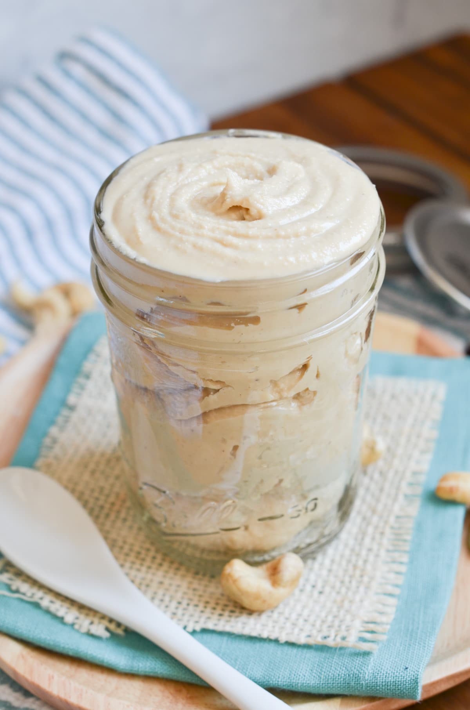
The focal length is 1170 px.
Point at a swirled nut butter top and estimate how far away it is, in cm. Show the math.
Position in the image: (240, 207)
Opposite edges: (102, 211), (378, 207)
Size in pixels = √((378 - 102)² + (211 - 207)²) = 276 px
True size ≈ 7.7 cm
Distance = focal length · true size / size in pixels = 1170 · 7.7 / 276 = 32.6 cm
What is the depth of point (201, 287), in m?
0.306
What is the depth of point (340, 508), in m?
0.386
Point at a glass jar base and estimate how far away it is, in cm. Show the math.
Position in the image: (251, 556)
Opposite edges: (155, 546), (340, 529)
Size in pixels = √((340 - 155)² + (546 - 529)²) = 186 px
True size ≈ 6.0 cm
Distance = focal length · true size / size in pixels = 1170 · 6.0 / 186 = 37.7 cm
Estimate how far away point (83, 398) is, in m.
0.440
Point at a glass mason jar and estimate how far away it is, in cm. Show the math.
Position in the image: (240, 397)
Opposite edges: (208, 134), (257, 560)
Size in pixels = √((257 - 208)² + (560 - 134)²) = 429 px
True size ≈ 12.4 cm
Distance = focal length · true size / size in pixels = 1170 · 12.4 / 429 = 33.8 cm
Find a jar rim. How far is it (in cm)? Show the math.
Position in the image: (231, 282)
Opposite edges: (95, 209), (382, 235)
Size in pixels = √((382 - 95)² + (235 - 209)²) = 288 px
True size ≈ 7.7 cm
Distance = focal length · true size / size in pixels = 1170 · 7.7 / 288 = 31.3 cm
